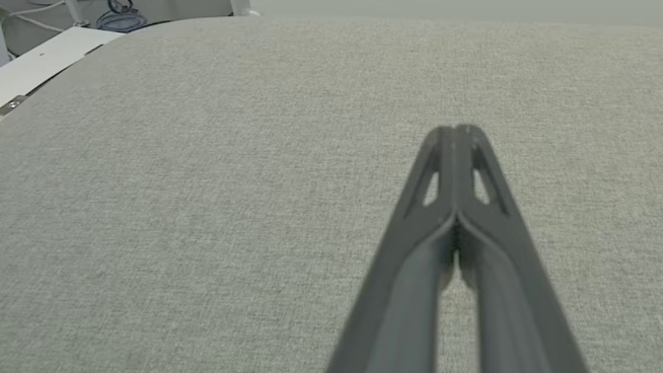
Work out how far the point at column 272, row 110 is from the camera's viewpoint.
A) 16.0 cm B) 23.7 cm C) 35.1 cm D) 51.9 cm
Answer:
C)
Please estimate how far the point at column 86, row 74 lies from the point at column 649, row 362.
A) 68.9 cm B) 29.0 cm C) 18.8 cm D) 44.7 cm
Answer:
D)
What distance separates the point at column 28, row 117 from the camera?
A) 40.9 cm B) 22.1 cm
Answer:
A)
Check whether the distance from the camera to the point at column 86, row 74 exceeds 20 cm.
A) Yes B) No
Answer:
A)
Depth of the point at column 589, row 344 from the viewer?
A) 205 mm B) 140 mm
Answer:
A)
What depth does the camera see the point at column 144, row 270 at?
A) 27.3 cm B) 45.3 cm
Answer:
A)
